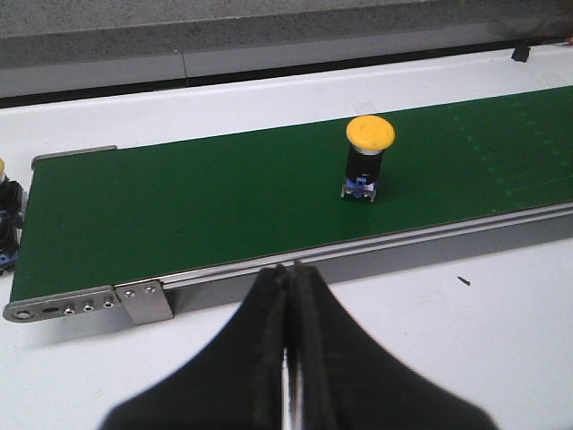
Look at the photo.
The surface at [541, 326] — depth? Report lengths in millimeters. -> 393 millimeters.
For this photo, is the surface at [222, 368] or the surface at [51, 400] closer to the camera? -> The surface at [222, 368].
Is the surface at [458, 338] at less than 890 millimeters from the camera? (Y/N) -> Y.
Now find how far the surface at [219, 159] is from the surface at [39, 250]. Report lengths in millimeters. -> 168 millimeters.
